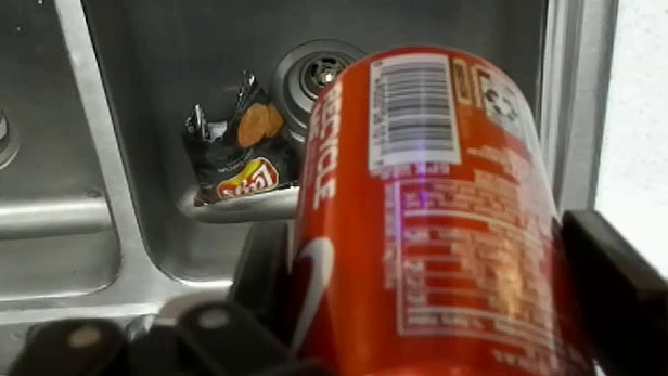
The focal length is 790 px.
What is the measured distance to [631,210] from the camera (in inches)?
28.47

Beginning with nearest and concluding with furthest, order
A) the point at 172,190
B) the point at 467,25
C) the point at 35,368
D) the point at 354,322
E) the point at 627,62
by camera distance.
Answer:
the point at 35,368
the point at 354,322
the point at 627,62
the point at 467,25
the point at 172,190

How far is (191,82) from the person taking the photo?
0.776m

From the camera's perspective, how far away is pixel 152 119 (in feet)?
2.497

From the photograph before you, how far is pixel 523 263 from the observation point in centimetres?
13.8

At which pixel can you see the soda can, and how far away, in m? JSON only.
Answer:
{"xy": [423, 224], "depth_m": 0.138}

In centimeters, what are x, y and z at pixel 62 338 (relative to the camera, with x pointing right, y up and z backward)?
(-4.0, -2.2, -11.4)

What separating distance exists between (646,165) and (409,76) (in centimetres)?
58.5

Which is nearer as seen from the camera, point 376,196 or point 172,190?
point 376,196

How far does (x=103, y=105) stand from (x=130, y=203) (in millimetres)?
101

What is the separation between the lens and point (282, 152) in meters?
0.795

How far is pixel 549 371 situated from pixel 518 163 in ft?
0.148

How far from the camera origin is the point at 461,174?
0.479ft

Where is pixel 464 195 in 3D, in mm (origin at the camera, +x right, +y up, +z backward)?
(23, -1, -143)

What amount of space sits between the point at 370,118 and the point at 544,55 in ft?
1.694

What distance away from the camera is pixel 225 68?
0.773 m

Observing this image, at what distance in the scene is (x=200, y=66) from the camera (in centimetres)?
76.8

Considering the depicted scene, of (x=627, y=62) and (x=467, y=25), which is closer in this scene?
(x=627, y=62)
